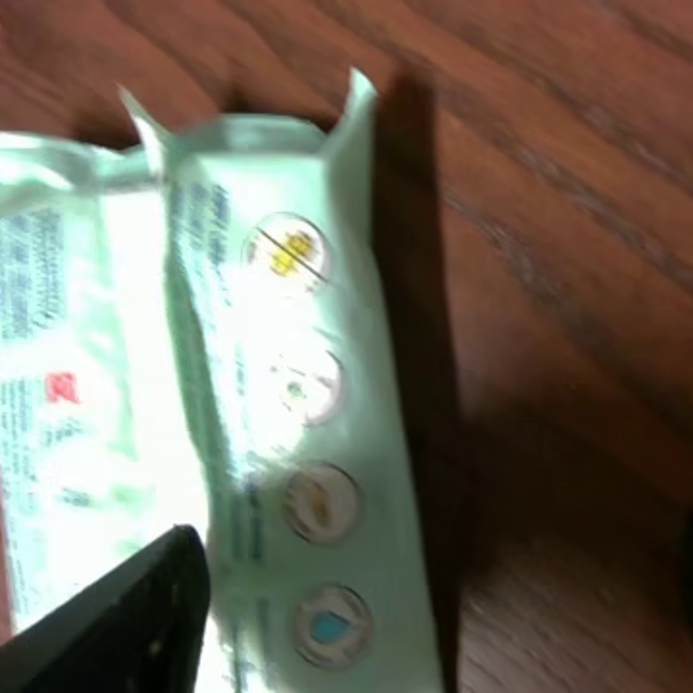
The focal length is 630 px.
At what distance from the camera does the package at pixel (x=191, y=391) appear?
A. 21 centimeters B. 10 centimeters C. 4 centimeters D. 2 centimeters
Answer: B. 10 centimeters
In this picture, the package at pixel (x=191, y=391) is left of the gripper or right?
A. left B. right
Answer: A. left
